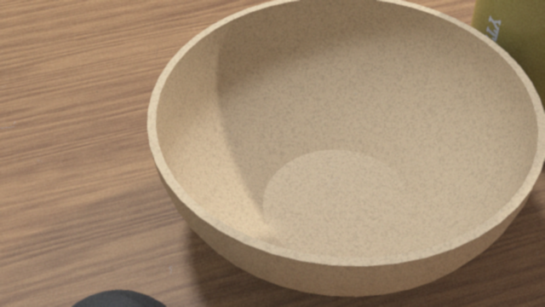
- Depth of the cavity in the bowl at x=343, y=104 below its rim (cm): 5
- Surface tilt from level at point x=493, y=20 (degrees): 90
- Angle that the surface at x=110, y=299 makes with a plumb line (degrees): 61
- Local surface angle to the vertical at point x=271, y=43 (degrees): 21
